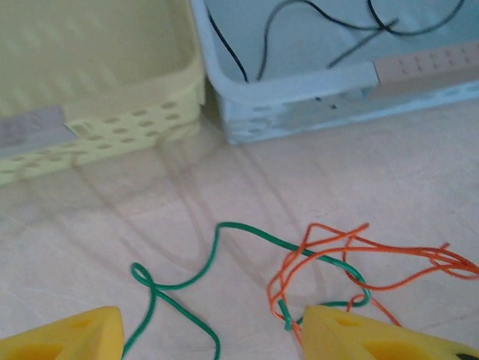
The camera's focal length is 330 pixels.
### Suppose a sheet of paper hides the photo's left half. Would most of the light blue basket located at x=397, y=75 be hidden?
No.

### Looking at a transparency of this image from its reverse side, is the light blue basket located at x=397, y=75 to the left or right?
Left.

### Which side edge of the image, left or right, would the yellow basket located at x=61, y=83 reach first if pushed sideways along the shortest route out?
Left.

